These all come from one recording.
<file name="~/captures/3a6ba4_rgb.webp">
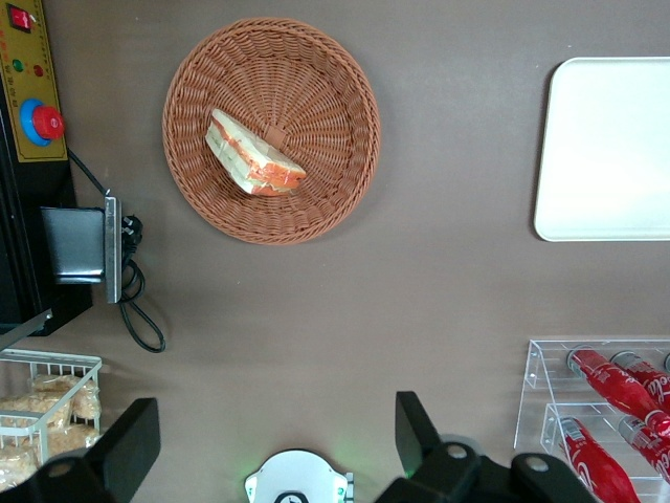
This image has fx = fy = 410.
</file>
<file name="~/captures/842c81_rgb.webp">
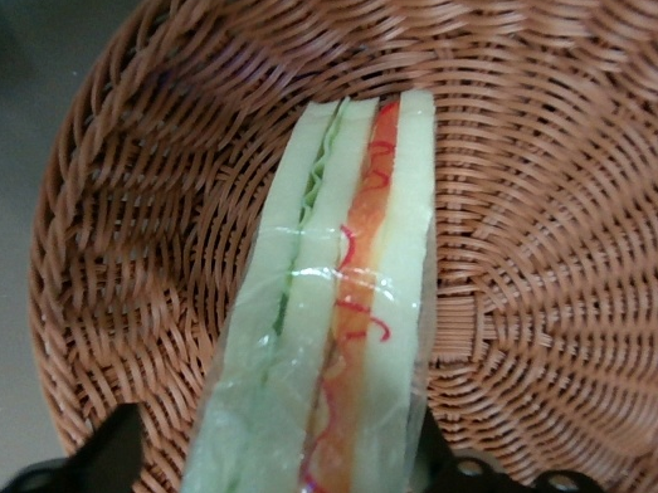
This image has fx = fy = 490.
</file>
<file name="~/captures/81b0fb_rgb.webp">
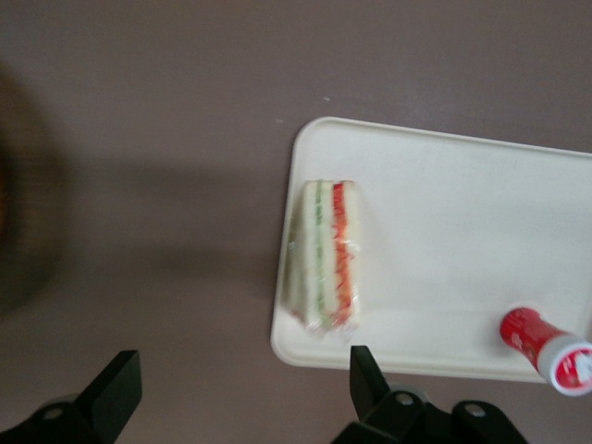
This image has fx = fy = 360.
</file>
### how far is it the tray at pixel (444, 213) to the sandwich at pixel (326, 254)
151 mm

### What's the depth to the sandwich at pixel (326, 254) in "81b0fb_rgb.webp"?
306 mm

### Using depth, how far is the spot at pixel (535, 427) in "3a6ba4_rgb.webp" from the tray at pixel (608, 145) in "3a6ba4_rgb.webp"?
496 mm

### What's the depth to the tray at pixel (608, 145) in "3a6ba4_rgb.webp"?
606 mm

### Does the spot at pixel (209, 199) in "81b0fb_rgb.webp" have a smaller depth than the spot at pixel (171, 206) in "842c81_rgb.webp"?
Nope

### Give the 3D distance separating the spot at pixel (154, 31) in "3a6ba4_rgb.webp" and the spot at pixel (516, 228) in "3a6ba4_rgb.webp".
605 mm

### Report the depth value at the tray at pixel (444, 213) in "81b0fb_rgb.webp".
375 mm

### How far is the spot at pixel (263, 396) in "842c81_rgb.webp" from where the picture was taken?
123 mm

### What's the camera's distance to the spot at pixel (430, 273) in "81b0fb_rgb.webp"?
389 mm

